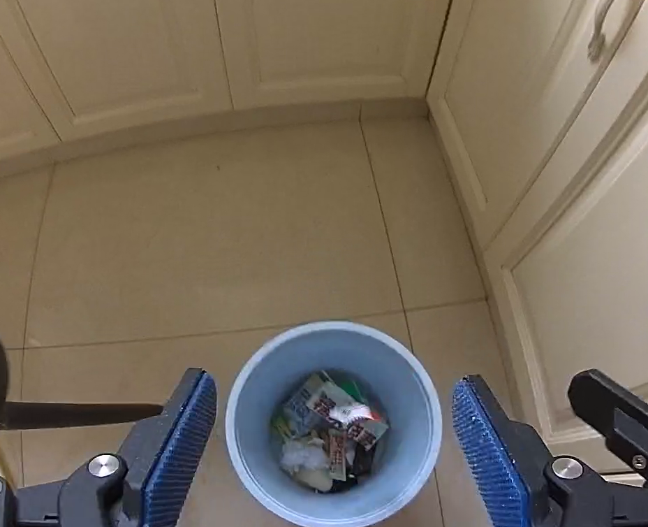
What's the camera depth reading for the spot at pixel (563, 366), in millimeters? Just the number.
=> 528
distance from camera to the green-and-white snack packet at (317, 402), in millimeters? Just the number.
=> 632
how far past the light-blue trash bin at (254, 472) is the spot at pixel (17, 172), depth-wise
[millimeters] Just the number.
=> 442
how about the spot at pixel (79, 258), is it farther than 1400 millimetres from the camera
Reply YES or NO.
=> NO
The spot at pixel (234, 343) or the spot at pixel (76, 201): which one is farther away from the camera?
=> spot at pixel (76, 201)
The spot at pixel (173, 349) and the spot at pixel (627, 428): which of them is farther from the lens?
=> spot at pixel (173, 349)
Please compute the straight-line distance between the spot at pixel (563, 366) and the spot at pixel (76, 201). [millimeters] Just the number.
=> 973
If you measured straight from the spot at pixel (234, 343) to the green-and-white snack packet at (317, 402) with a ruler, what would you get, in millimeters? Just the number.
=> 196
